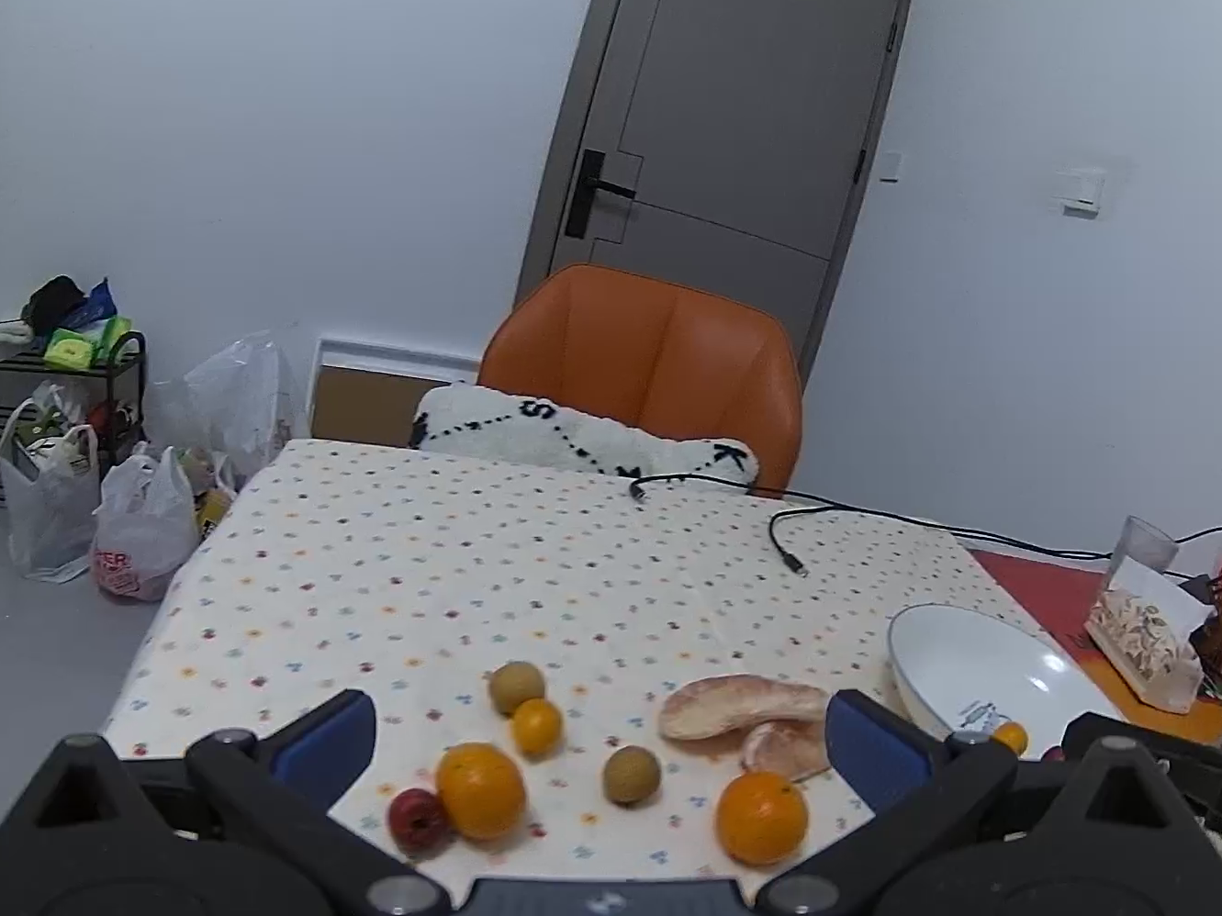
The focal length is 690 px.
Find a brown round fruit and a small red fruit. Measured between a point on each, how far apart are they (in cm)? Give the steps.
Brown round fruit: at (629, 776), depth ≈ 29.0 cm
Small red fruit: at (420, 825), depth ≈ 24.0 cm
Offset across the image ≈ 8.2 cm
Depth offset = 29.0 − 24.0 = 5.0 cm
Distance = √(offset across the image² + depth offset²) = √(8.2² + 5.0²) = 9.6 cm
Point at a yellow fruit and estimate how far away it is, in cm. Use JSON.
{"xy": [481, 787], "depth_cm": 24.7}
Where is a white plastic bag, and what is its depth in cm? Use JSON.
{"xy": [144, 519], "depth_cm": 121.7}
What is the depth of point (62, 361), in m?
1.254
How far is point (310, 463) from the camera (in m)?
0.525
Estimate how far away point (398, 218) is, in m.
1.550
